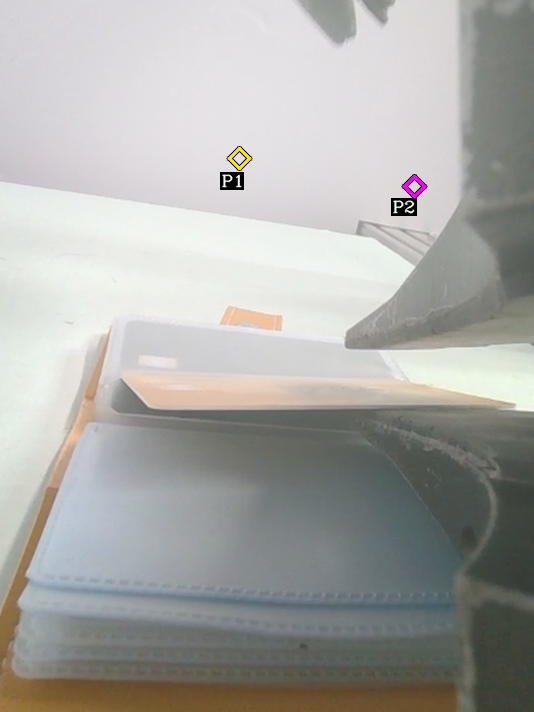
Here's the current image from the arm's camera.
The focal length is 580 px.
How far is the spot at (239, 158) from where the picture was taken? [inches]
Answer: 22.0
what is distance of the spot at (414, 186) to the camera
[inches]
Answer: 23.6
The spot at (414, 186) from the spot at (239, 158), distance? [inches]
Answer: 7.3
